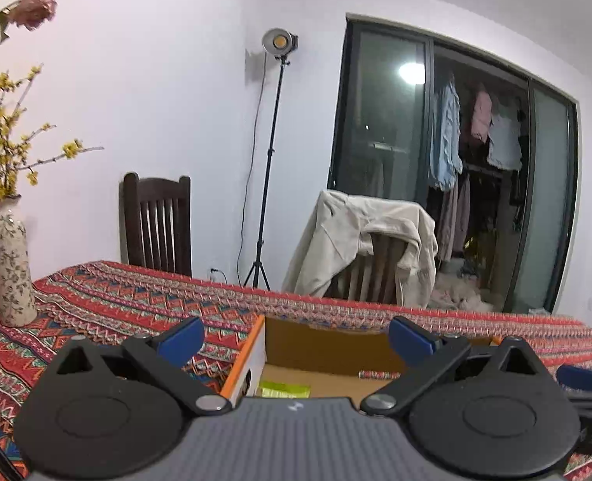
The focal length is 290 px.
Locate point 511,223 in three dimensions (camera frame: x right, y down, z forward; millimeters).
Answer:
(2718, -224, 2926)

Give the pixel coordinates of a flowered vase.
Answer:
[12, 271]

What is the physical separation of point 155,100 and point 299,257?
0.805 meters

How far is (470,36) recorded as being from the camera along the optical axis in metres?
1.554

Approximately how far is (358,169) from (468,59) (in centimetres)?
145.5

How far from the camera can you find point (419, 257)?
1.088 m

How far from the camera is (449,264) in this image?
10.818 feet

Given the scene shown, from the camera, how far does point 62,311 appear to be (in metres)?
0.350

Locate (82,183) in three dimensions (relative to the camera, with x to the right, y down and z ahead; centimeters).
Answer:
(-50.8, -13.8, 54.7)

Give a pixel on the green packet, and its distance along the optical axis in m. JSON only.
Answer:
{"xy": [286, 389], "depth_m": 0.274}

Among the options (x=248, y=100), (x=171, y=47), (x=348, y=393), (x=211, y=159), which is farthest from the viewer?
(x=248, y=100)

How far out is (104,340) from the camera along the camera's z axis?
32.1cm

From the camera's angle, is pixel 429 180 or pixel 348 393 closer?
pixel 348 393

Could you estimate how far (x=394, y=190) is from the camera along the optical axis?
6.453 ft

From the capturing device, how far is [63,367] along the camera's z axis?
61 mm

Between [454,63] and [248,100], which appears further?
[454,63]

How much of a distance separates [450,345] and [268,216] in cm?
173.8

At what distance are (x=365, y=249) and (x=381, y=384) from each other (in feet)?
2.677

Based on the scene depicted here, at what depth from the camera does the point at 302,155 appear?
175.8cm
